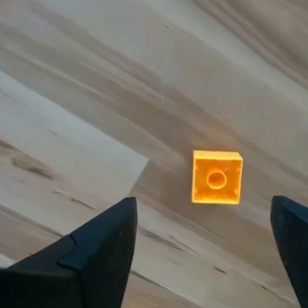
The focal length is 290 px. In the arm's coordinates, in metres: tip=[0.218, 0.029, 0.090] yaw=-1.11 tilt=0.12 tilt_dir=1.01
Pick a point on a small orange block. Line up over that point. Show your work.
Small orange block: at (217, 177)
Spot straight below the gripper: (203, 156)
Error right in the picture ~ 0.009 m
Error up in the picture ~ -0.015 m
Picture right, in the arm's axes = (cos(yaw), sin(yaw)) = (cos(-1.11), sin(-1.11)) = (0.445, -0.896)
Picture up, in the arm's axes = (-sin(yaw), cos(yaw)) = (0.896, 0.445)
Move = error right * picture right + error up * picture up = 0.009 * (0.445, -0.896) + (-0.015) * (0.896, 0.445) = (-0.009, -0.015) m
New position = tip + move = (0.218, 0.029) + (-0.009, -0.015) = (0.209, 0.014) m
Distance to move = sqrt((-0.009)**2 + (-0.015)**2) = 0.017 m
Already lined up (within 0.02 m)? 0.017 < 0.02, so yes
